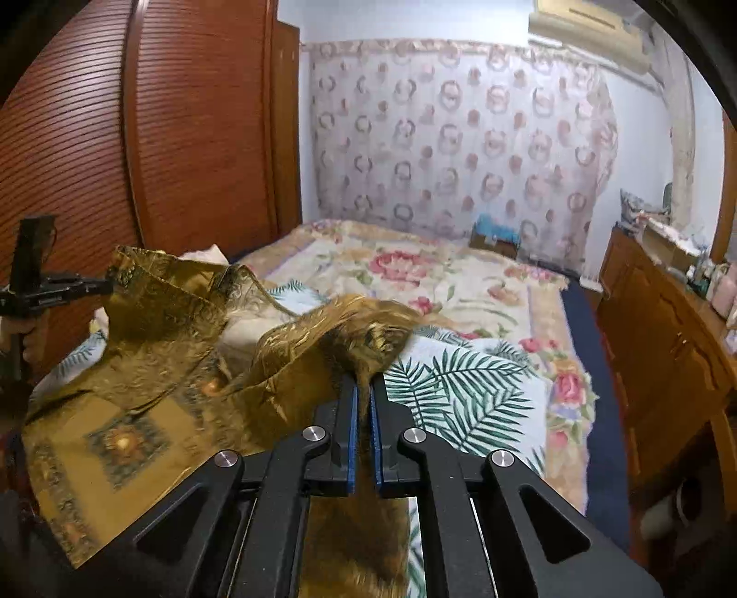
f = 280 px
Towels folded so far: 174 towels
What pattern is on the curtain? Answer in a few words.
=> Rings and round spots
Calculate the distance from the spot at (424, 255) to the palm-leaf sheet at (465, 391).
=> around 1.05 metres
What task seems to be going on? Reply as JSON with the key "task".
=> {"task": "handling a gold cloth over a bed, perhaps to fold or spread it"}
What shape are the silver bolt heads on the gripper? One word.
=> Round
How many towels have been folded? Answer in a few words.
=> 174 towels
camera distance: the palm-leaf sheet at (465, 391) less than the spot at (581, 159)? Write 1 for yes and 0 for no.
=> 1
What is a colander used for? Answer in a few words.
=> Draining water from food
